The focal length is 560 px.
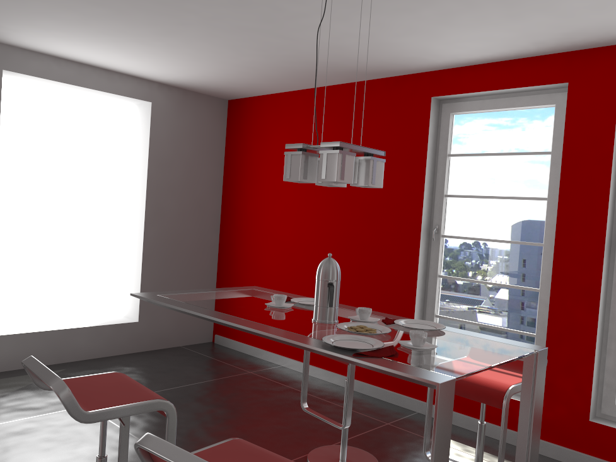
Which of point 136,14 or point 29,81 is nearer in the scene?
point 136,14

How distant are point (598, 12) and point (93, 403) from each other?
9.87ft

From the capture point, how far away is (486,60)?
390 centimetres

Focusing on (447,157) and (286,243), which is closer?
(447,157)

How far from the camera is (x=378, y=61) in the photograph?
411 cm

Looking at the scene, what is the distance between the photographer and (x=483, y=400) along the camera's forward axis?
2517mm

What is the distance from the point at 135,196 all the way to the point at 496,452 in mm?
3888

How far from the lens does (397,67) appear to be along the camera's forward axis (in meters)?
4.24

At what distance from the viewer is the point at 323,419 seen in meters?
3.16

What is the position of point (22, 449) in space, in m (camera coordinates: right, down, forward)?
(-1.62, 1.24, 3.17)

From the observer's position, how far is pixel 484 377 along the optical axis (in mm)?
2606

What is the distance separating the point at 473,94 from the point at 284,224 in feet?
6.94

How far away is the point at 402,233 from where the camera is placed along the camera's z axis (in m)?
4.40

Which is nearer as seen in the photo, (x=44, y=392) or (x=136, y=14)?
(x=136, y=14)

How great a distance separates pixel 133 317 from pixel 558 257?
12.7 ft

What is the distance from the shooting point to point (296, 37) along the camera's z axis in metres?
3.69

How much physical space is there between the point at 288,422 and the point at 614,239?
244 cm

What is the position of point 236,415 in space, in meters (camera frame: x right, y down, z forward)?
(-0.51, 1.30, 3.93)

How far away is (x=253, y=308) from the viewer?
2.53m

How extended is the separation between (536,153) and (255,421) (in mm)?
2661

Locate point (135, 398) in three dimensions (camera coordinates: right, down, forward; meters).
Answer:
(-0.62, 0.60, 2.00)

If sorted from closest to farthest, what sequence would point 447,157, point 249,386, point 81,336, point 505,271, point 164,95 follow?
point 505,271 → point 447,157 → point 249,386 → point 81,336 → point 164,95

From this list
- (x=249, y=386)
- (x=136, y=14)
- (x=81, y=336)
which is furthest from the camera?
(x=81, y=336)
